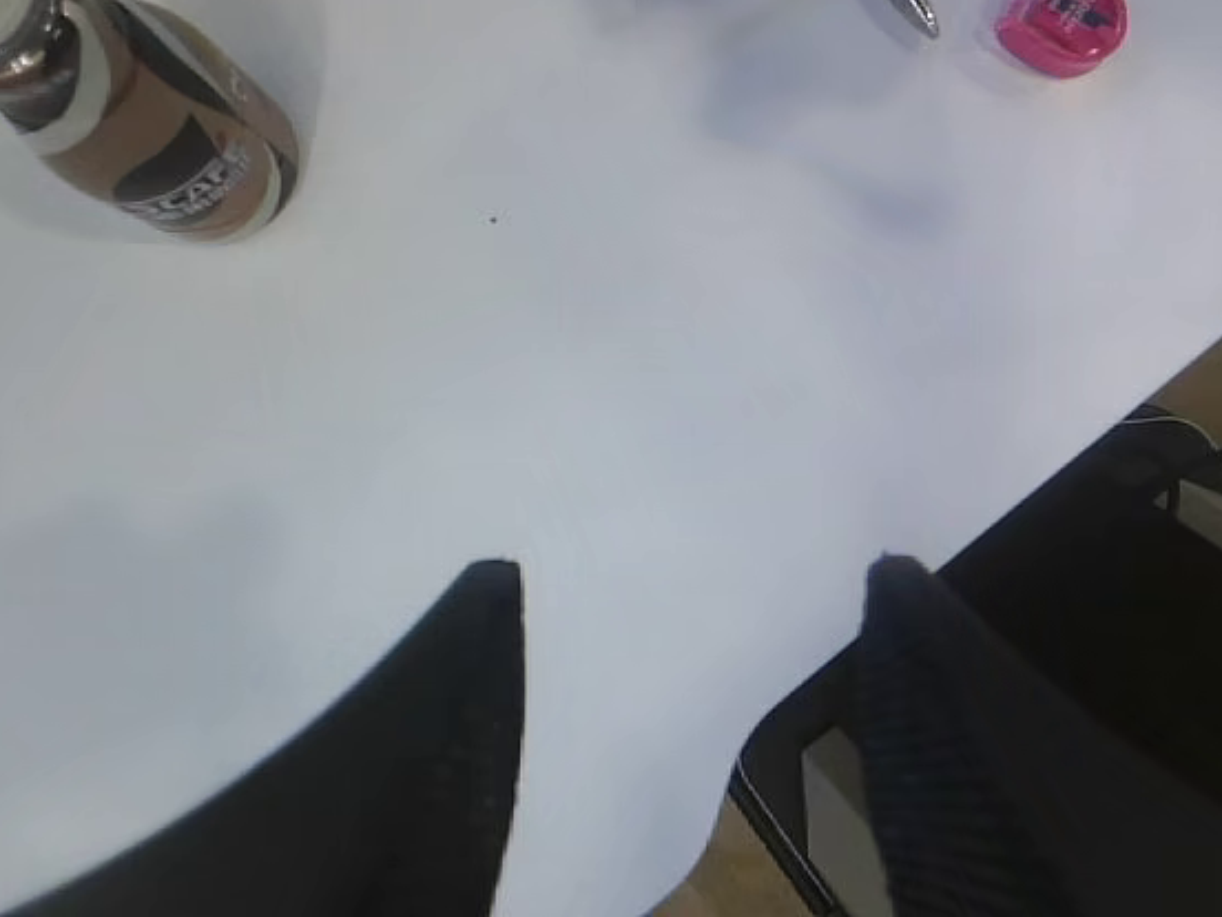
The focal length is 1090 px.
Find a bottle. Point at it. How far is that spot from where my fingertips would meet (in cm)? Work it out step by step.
Where the fingertips would meet: at (691, 635), depth ≈ 12.0 cm
Bottle: at (136, 109), depth ≈ 28.2 cm
Ahead = object depth − fingertip depth = 28.2 − 12.0 = 16.2 cm
Right of the fingertips ≈ -13.9 cm
Down from the fingertips ≈ -9.3 cm
Total distance = √(ahead² + right² + down²) = √(16.2² + (-13.9)² + (-9.3)²) = 23.3 cm
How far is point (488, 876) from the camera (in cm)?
10.2
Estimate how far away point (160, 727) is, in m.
0.364
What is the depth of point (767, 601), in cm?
37.5
